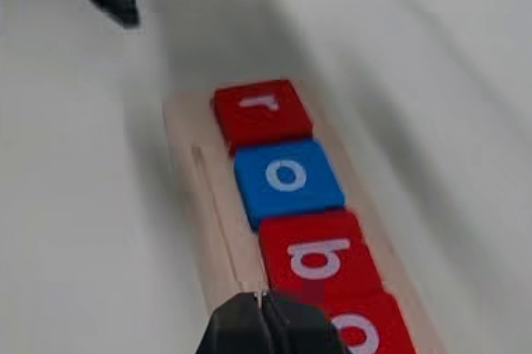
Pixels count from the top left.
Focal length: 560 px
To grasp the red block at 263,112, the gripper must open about 3.2 cm.
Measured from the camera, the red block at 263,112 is 20.3 cm away.
